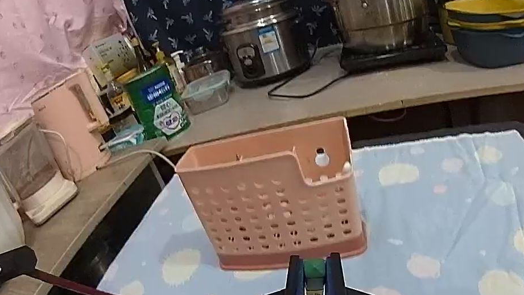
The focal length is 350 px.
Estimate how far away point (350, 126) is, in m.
0.801
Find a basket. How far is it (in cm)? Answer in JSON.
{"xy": [267, 199], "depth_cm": 35.8}
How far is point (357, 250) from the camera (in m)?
0.397
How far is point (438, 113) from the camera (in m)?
0.793
